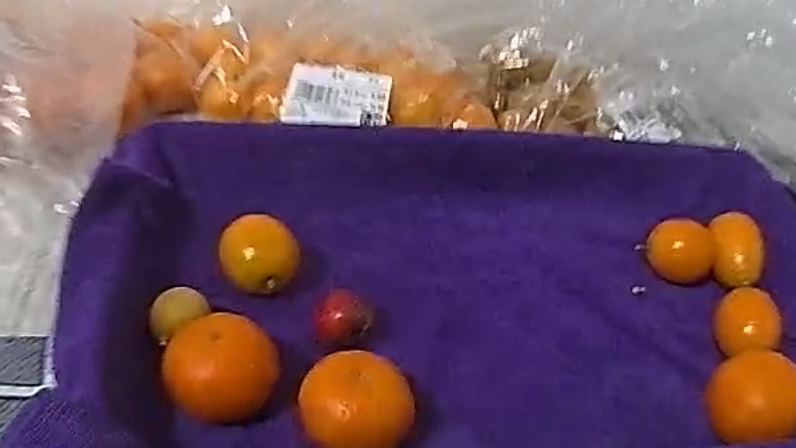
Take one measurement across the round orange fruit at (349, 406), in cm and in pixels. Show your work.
Actual span ≈ 4.0 cm
Edge pixels: (298, 406), (415, 406)
Apparent span = 415 − 298 = 117 px
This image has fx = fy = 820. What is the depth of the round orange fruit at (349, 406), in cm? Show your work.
Distance = focal length × actual span / apparent span = 820 × 4.0 / 117 = 28.0 cm
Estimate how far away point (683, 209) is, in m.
0.412
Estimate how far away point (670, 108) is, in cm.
44.1
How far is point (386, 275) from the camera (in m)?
0.359
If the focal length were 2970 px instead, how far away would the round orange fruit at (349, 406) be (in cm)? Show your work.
Distance = focal length × actual span / apparent span = 2970 × 4.0 / 117 = 101.5 cm
